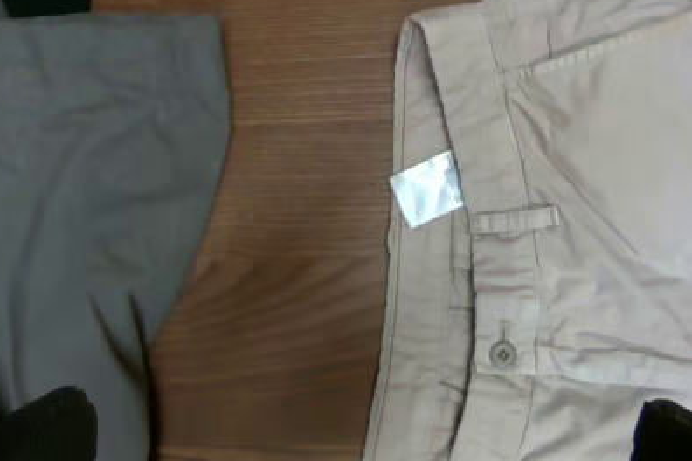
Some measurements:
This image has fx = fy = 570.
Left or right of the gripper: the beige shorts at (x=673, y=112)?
Right
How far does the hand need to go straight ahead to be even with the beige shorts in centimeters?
27.8 cm
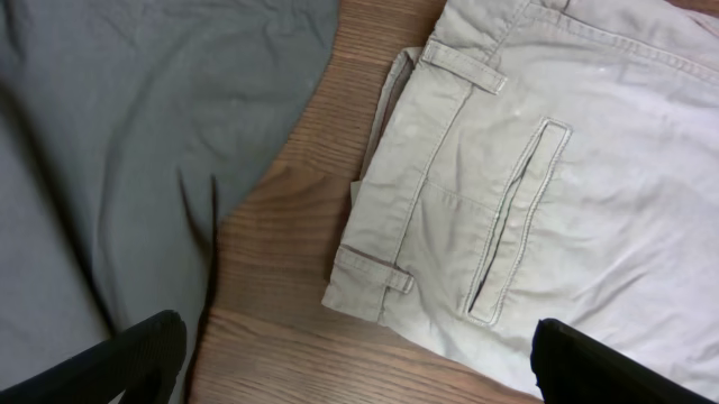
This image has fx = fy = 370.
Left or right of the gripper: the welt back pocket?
Right
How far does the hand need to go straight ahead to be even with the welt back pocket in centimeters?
15.4 cm
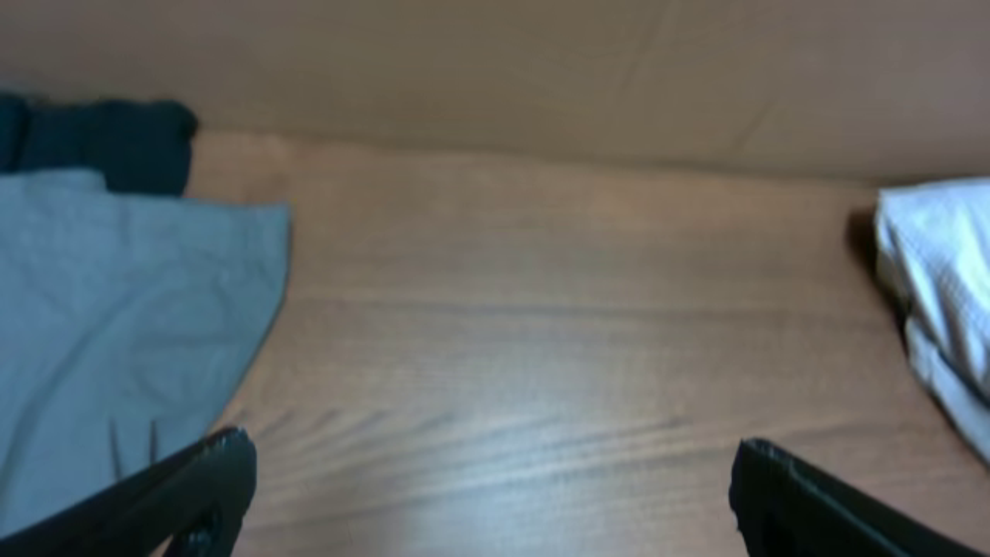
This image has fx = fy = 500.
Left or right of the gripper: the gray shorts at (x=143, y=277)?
Left
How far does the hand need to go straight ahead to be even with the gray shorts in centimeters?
26.0 cm
